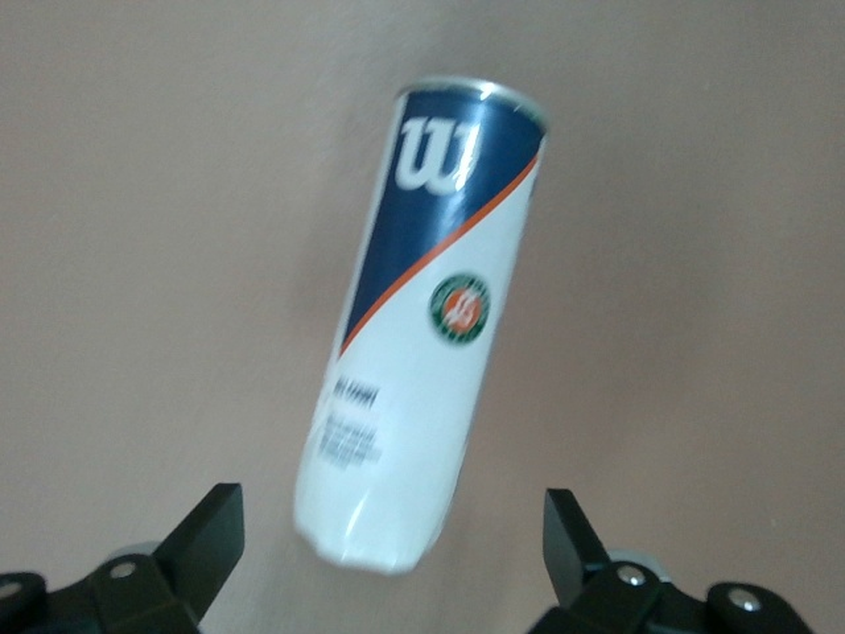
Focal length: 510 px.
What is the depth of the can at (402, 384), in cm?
21.0
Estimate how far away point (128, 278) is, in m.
0.26
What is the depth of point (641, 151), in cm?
29.8
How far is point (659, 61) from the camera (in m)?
0.30
